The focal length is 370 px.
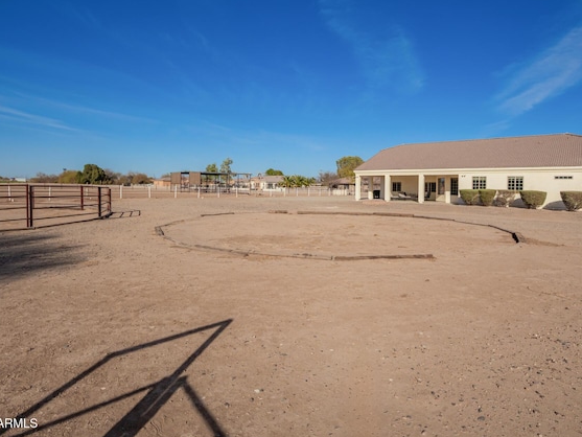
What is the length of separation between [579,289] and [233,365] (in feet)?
19.2

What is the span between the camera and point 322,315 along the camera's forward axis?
189 inches

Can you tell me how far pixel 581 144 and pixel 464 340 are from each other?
108 feet

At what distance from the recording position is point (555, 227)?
1539 cm

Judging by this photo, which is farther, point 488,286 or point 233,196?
point 233,196

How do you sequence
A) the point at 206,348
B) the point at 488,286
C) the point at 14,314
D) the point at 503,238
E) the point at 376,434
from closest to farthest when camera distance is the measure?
the point at 376,434 → the point at 206,348 → the point at 14,314 → the point at 488,286 → the point at 503,238

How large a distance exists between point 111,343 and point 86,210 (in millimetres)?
19765

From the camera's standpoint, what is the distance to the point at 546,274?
6967mm

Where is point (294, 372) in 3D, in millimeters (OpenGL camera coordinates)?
(29, -1381, -3298)

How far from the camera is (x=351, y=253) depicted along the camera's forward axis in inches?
363

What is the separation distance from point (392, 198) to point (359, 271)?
33529 mm

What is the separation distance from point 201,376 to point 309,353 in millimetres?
1082

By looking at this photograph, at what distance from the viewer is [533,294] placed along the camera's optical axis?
5.68m

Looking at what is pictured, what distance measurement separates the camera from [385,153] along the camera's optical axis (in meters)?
40.0

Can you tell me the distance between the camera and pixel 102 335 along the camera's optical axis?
4.04m

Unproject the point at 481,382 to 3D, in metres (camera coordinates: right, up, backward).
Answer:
(1.63, -1.40, -3.13)

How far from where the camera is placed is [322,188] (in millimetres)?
76545

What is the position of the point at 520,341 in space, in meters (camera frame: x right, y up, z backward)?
(2.49, -1.33, -3.95)

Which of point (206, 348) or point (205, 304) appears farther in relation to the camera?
point (205, 304)

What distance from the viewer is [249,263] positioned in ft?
26.0

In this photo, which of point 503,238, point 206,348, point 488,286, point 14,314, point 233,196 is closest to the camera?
point 206,348

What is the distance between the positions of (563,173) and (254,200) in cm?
2554
